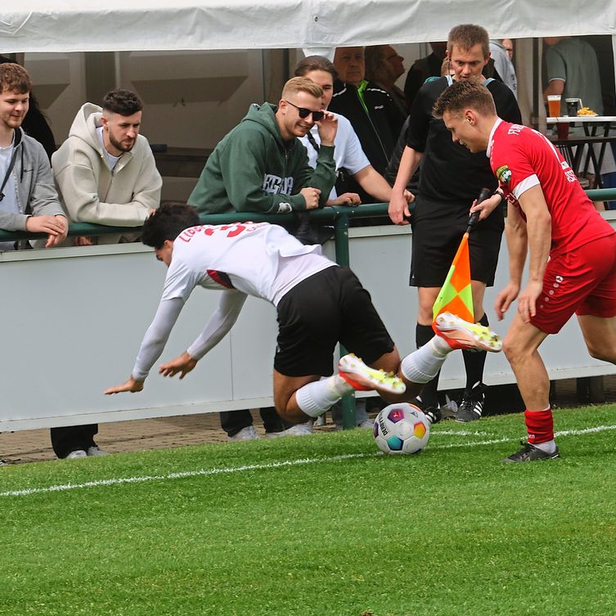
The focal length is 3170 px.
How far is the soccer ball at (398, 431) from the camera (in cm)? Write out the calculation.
Endpoints: (372, 428), (429, 428)
Real size ≈ 29.7 cm
Size in pixels = 429 - 372 = 57 px
Depth = focal length * real size / size in pixels = 3170 * 29.7 / 57 = 1651.7 cm
